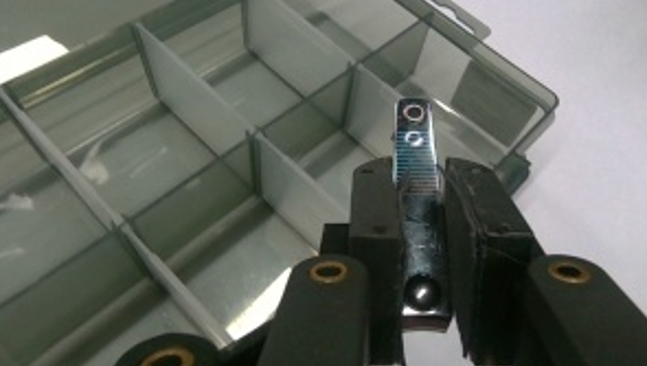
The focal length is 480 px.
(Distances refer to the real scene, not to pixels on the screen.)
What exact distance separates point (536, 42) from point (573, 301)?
0.231 metres

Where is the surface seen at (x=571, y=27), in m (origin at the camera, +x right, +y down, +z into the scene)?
(0.144, -0.091, 0.265)

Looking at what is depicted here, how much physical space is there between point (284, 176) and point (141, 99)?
8.8cm

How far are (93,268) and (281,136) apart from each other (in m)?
0.072

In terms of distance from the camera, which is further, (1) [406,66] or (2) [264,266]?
(1) [406,66]

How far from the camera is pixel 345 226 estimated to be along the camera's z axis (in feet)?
0.304

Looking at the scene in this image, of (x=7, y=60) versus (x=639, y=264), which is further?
(x=7, y=60)

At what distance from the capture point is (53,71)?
6.67 inches

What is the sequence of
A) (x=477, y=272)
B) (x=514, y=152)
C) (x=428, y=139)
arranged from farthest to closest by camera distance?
(x=514, y=152) > (x=428, y=139) > (x=477, y=272)

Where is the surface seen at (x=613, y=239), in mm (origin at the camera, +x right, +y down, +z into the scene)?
(126, 25, 194)

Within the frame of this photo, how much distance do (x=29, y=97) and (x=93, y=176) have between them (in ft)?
0.126

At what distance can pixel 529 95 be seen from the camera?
18.3 cm

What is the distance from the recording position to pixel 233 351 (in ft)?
0.223

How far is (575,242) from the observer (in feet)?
0.632

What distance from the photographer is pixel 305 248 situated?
0.596ft

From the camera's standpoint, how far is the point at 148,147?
20.0 centimetres

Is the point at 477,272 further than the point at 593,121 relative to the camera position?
No

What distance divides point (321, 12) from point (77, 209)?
0.478 ft

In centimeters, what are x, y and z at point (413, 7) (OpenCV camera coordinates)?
(3.9, -7.5, 20.2)

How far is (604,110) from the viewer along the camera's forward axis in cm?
23.4

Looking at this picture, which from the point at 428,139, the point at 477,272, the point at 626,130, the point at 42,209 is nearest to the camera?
the point at 477,272

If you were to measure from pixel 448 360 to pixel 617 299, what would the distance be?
11.2 cm

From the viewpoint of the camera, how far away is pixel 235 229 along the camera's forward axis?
0.601 feet
